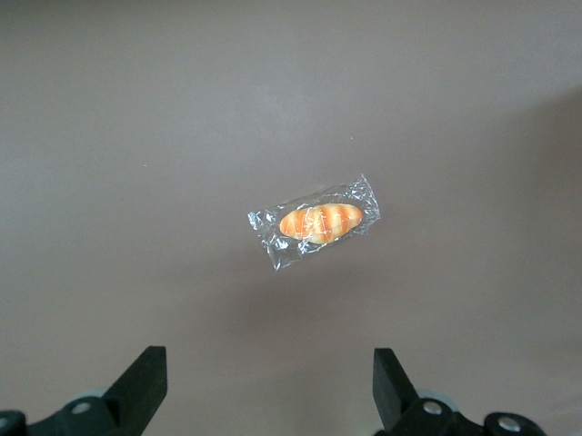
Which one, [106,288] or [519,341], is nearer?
[106,288]

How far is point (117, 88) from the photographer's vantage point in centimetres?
53.7

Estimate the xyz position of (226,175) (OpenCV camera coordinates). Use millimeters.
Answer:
(-107, -76, 566)

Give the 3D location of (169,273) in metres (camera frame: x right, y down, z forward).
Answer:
(-0.206, 0.085, 0.586)

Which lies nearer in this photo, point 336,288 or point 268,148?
point 268,148

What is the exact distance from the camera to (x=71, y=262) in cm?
57.7

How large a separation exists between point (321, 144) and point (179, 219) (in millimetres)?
259

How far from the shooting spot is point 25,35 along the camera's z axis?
519 millimetres

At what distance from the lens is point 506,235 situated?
1.971 ft

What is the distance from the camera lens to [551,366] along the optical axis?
643 millimetres

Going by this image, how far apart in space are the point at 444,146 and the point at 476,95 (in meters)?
0.09

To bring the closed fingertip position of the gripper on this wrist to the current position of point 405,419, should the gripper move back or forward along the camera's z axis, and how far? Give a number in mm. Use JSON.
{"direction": "back", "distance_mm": 64}

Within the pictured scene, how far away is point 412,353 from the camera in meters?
0.62

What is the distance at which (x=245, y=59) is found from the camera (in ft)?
1.76

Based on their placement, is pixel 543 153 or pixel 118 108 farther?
pixel 543 153

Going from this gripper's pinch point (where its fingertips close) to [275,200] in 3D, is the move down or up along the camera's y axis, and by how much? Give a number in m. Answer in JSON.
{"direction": "up", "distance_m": 0.089}

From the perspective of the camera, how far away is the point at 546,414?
66.0cm

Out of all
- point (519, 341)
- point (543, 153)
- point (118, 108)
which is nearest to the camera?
point (118, 108)

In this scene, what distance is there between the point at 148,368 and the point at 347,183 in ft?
1.57

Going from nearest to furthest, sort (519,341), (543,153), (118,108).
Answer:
(118,108), (543,153), (519,341)

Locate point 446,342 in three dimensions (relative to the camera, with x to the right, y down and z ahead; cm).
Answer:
(27.2, 21.4, 62.3)

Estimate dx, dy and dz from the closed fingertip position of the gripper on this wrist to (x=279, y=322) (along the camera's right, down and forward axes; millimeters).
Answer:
(-12, 117, 439)

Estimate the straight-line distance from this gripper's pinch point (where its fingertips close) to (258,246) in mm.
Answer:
422

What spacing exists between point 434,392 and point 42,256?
716 millimetres

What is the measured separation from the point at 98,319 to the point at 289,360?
332 mm

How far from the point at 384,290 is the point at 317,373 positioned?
18.9cm

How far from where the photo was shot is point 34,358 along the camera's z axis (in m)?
0.60
